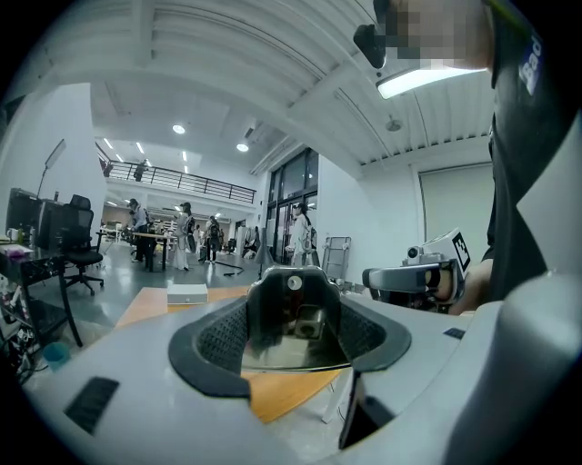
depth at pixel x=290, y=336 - 0.3 ft
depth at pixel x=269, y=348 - 0.3 ft
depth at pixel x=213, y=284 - 7.1 ft
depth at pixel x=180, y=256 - 8.4 ft
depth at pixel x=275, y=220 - 18.5 ft
